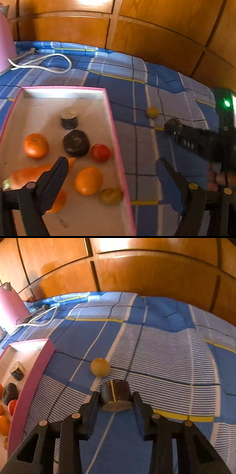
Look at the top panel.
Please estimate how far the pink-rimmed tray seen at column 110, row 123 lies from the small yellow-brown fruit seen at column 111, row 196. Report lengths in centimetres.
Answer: 11.8 centimetres
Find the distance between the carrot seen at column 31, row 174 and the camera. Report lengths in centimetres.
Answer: 13.8 centimetres
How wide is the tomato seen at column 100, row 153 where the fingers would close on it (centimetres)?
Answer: 3.0 centimetres
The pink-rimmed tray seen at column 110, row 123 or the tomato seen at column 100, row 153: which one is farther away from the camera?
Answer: the pink-rimmed tray
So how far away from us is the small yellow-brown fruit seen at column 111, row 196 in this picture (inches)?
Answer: 6.0 inches
